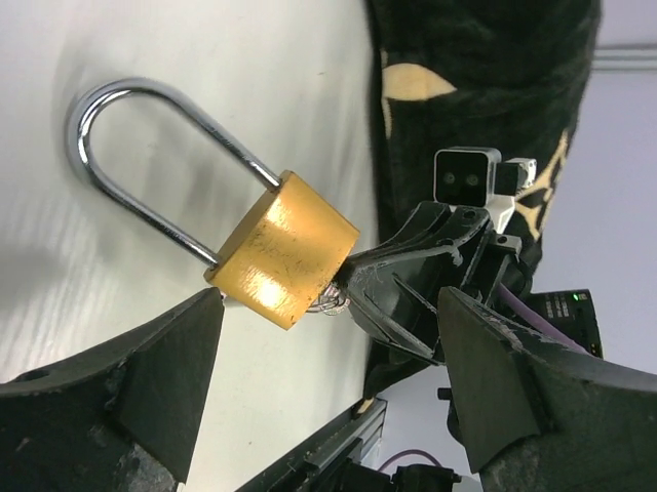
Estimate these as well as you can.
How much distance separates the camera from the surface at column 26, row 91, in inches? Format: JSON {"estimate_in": 4.5}
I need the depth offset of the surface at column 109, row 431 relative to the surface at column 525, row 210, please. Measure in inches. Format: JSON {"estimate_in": -15.3}
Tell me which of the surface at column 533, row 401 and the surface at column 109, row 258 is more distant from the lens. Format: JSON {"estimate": "surface at column 109, row 258"}
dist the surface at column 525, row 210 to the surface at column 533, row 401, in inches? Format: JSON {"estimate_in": 17.0}
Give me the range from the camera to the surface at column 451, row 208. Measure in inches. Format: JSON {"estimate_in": 11.7}
